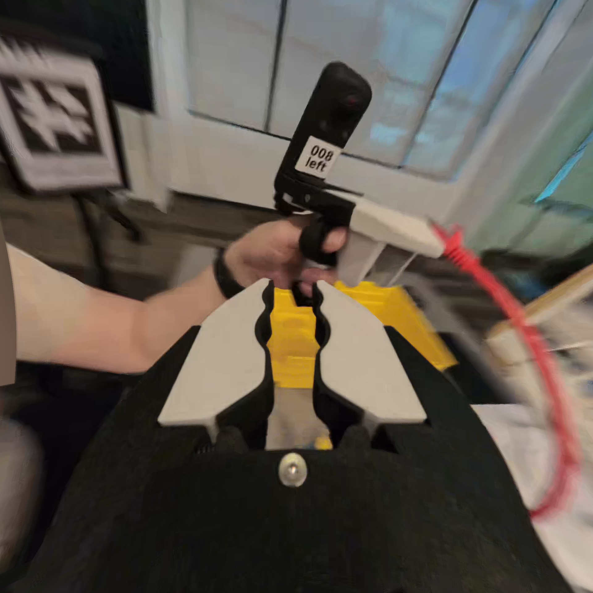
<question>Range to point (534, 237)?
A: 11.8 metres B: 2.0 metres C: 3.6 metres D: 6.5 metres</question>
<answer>C</answer>
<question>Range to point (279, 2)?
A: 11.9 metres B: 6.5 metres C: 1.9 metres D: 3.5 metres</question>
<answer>C</answer>
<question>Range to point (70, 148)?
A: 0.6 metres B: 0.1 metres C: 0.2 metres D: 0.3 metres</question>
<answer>A</answer>
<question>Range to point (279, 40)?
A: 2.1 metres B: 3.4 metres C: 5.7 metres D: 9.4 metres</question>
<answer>A</answer>
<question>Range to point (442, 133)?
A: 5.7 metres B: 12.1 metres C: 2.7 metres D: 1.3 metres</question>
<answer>C</answer>
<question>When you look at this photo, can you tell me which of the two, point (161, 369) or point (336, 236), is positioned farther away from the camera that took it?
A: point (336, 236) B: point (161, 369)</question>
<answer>A</answer>
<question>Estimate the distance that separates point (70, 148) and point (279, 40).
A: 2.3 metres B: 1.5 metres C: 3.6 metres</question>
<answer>A</answer>
